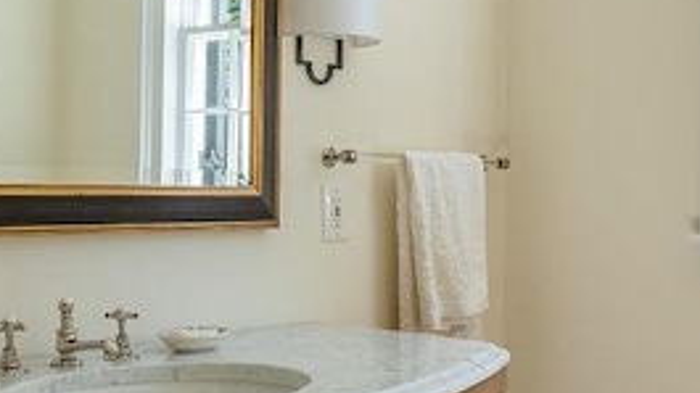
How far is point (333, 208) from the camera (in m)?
2.192
